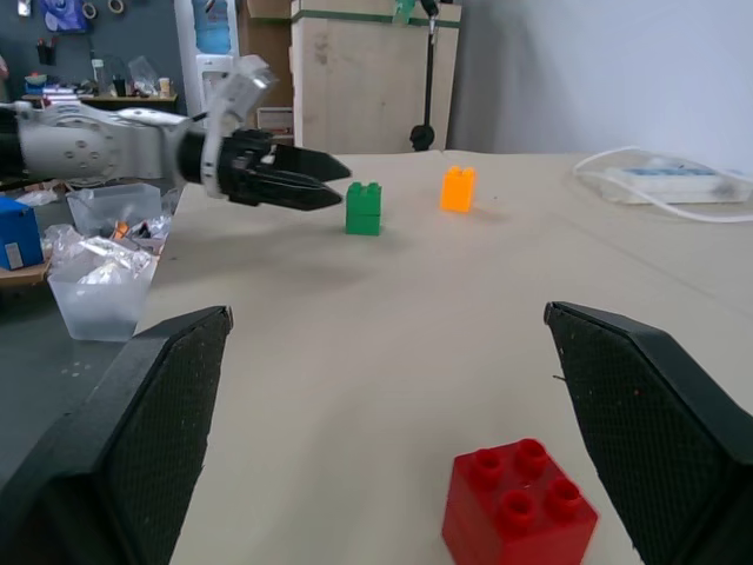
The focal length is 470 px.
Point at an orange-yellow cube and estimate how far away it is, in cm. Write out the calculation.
Position in the image: (459, 187)
Edge pixels: (455, 211), (461, 170)
Size in the image = sqrt((461 - 455)^2 + (211 - 170)^2) = 41 px
Physical size ≈ 4.4 cm
Depth = focal length * physical size / size in the image = 470 * 4.4 / 41 = 50.4 cm
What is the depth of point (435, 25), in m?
1.250
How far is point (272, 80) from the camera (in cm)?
35.5
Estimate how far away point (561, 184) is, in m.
0.650
